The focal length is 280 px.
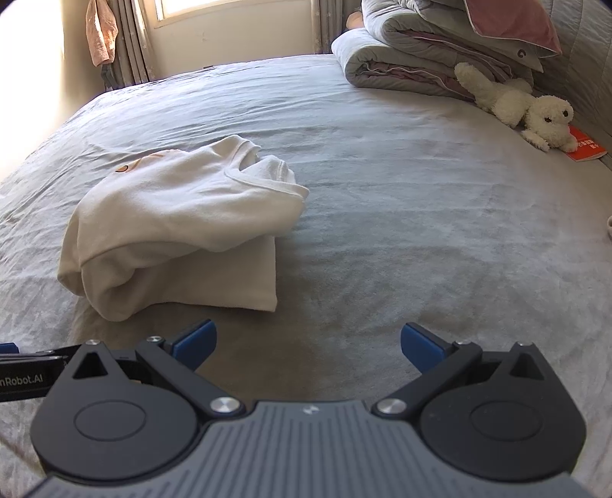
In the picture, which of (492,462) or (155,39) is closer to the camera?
(492,462)

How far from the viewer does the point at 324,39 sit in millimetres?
1718

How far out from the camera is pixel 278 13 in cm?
164.9

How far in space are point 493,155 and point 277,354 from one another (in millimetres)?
439

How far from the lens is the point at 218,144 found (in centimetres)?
26.0

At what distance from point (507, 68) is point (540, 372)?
87.2cm

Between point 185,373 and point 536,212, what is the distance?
395mm

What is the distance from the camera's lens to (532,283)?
0.20 meters

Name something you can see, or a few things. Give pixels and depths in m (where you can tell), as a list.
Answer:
- toy dog (532,111): 0.408 m
- folded quilts (421,58): 0.556 m
- red booklet (585,148)

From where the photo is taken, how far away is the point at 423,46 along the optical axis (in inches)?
20.59

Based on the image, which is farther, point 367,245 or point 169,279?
point 367,245

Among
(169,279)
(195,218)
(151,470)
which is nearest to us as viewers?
(151,470)

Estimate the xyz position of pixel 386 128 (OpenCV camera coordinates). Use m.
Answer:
(0.129, -0.210, 0.431)

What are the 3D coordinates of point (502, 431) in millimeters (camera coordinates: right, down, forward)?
(41, 37, 41)

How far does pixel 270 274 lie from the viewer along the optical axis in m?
0.20

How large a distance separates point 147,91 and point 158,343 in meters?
1.37

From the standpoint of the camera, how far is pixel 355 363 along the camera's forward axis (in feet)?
0.58

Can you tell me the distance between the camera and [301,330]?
0.645 ft
